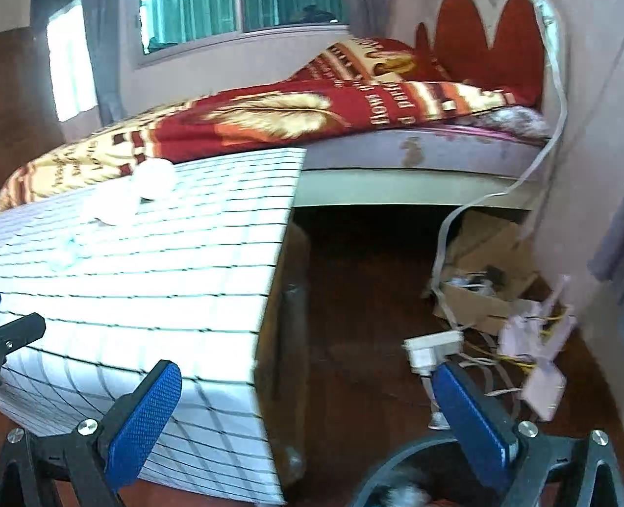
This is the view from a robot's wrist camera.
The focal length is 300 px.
Question: What's the length of the vector from the point at (130, 235) to the point at (488, 432) (cm)?
Answer: 42.0 cm.

Question: For the log: distance between the point at (384, 258) and the point at (312, 164) (cm)?
Answer: 46.7 cm.

Question: The point at (384, 258) or the point at (262, 155), which one's closer?
Answer: The point at (262, 155).

Question: How far apart, point to point, are the point at (167, 336) and the point at (262, 155) (cm)?
Answer: 46.2 cm.

Question: Depth-wise, which is further back, the point at (167, 336) or the point at (312, 164)?
Answer: The point at (312, 164).

Question: Does the point at (488, 432) fall at a range of less than 3.6 cm from the camera?
Answer: No.

